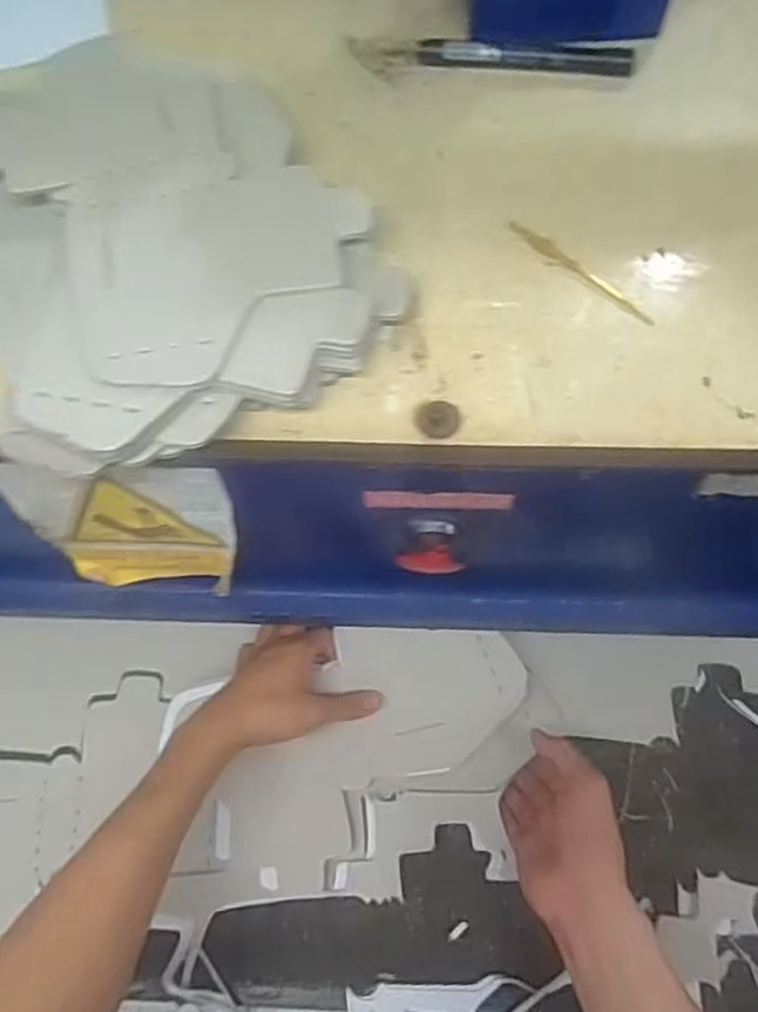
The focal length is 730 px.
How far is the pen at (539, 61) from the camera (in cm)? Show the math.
Opposite edges: (415, 54), (634, 62)
Actual size parallel to the image plane ≈ 14.7 cm
Apparent size = √((634 - 415)² + (62 - 54)²) = 219 px
Distance from the camera = focal length × actual size / apparent size = 730 × 14.7 / 219 = 49.0 cm
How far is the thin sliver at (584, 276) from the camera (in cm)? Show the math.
Opposite edges: (510, 221), (650, 326)
Actual size parallel to the image plane ≈ 10.1 cm
Apparent size = √((650 - 510)² + (326 - 221)²) = 175 px
Distance from the camera = focal length × actual size / apparent size = 730 × 10.1 / 175 = 42.1 cm
